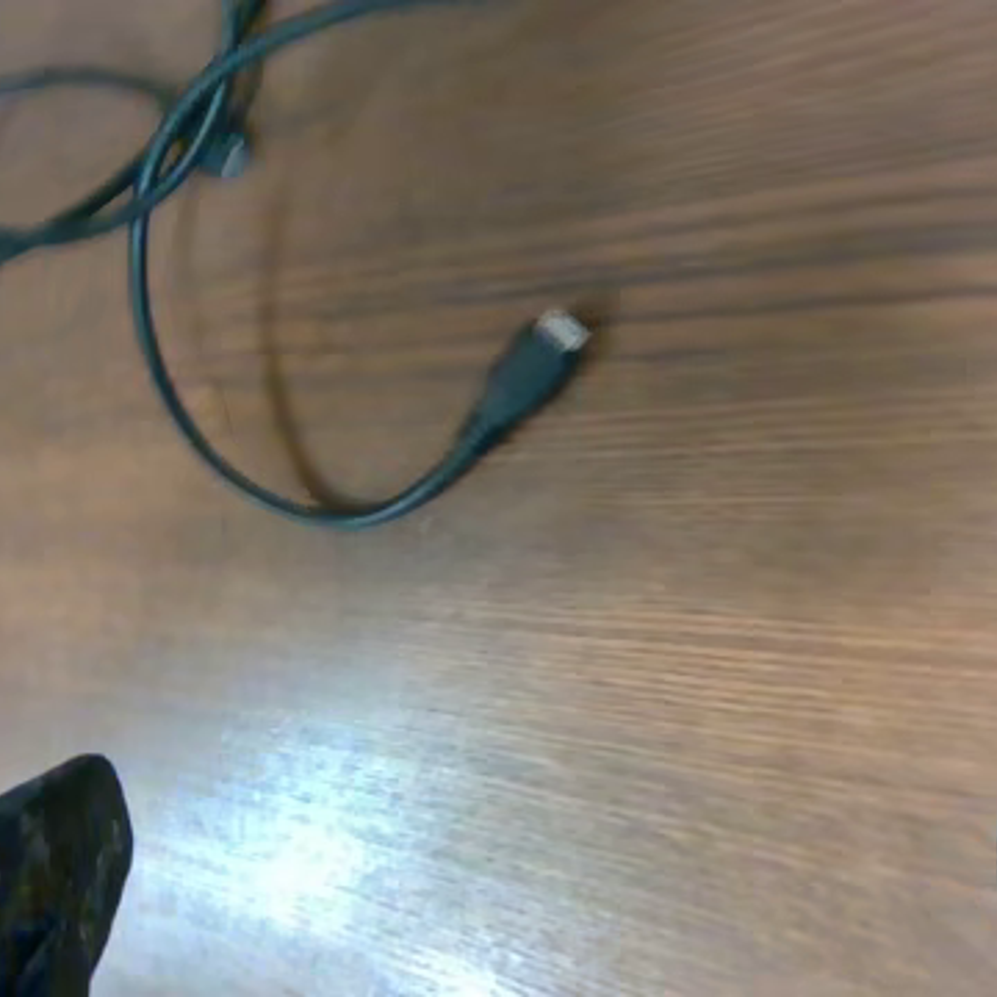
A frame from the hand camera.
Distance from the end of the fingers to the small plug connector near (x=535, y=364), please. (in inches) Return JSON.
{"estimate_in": 6.1}

